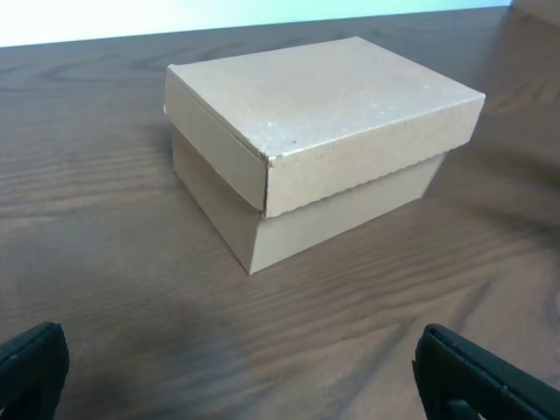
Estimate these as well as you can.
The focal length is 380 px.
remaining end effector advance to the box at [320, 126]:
15 cm
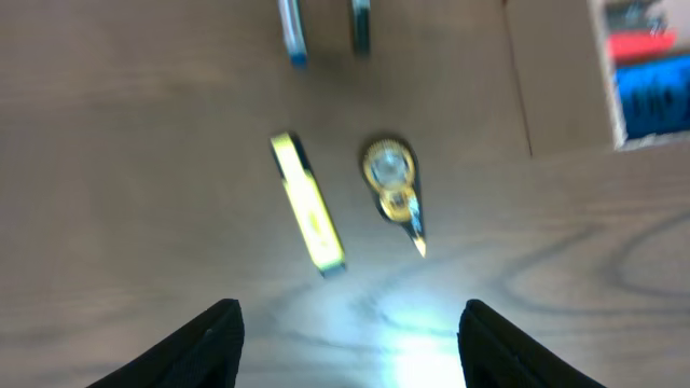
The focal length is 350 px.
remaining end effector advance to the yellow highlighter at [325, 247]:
17 cm
